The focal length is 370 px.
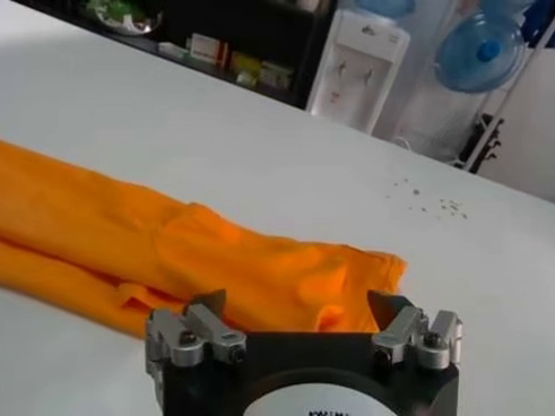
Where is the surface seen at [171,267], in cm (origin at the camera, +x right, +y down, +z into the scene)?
(-8.1, 4.5, 28.1)

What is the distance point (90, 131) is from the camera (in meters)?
0.428

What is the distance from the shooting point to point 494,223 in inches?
19.87

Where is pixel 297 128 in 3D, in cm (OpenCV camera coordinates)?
(3.2, -12.7, 59.0)

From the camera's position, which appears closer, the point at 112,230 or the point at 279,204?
the point at 112,230

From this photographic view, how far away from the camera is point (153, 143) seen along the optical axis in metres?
0.441

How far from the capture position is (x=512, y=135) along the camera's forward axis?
1779 mm

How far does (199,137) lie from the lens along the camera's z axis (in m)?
0.485

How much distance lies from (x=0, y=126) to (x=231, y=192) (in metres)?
0.254

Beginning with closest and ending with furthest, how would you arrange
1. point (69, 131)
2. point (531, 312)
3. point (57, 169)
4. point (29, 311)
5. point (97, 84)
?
1. point (29, 311)
2. point (57, 169)
3. point (531, 312)
4. point (69, 131)
5. point (97, 84)

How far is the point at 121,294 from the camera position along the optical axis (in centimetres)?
25.9

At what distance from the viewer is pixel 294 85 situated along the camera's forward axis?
1.825m

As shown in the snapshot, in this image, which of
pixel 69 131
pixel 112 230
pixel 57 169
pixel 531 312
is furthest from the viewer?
pixel 69 131

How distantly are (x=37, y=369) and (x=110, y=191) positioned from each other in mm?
152

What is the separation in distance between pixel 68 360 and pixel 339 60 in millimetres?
1459

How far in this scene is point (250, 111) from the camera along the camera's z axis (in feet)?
1.955

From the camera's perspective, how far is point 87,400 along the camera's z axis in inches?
8.11

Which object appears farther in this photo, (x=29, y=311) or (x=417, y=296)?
(x=417, y=296)

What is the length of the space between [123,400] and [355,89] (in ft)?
4.916

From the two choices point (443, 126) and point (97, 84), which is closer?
point (97, 84)

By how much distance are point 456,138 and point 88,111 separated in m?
1.792

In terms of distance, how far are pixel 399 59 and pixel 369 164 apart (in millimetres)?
1043

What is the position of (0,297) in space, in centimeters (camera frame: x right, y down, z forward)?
(-18.1, 5.8, 24.0)
